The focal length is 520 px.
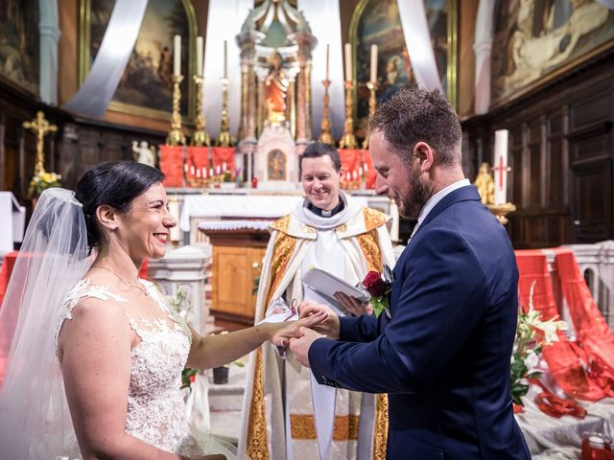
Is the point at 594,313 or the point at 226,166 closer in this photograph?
the point at 594,313

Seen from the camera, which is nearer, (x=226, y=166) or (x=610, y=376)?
(x=610, y=376)

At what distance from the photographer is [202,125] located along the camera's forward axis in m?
10.1

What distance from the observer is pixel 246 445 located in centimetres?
273

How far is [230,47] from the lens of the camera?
12.4m

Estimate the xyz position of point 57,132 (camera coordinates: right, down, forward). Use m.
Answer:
(-5.00, -1.95, 10.34)

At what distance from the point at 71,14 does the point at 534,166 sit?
31.9 feet

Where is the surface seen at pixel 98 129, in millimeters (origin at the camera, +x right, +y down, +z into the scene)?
(-4464, -2145, 11070)

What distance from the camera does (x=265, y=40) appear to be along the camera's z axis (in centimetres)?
1160

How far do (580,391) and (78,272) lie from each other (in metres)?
3.65

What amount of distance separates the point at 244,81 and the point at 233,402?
26.5ft

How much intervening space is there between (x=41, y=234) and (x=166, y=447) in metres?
0.75

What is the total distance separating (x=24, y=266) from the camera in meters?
1.64

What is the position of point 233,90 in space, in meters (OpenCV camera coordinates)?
(-1.73, -3.29, 12.20)

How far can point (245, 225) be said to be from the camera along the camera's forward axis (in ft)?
18.1

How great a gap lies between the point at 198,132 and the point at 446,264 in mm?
9199

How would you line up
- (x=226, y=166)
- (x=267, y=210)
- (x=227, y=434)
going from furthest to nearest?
(x=226, y=166) > (x=267, y=210) > (x=227, y=434)

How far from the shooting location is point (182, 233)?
7.71 metres

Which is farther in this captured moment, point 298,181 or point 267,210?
point 298,181

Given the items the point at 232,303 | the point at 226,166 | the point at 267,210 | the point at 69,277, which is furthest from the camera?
the point at 226,166

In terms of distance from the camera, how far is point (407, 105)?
1.38m

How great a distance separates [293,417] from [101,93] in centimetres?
911

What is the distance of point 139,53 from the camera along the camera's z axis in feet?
39.0
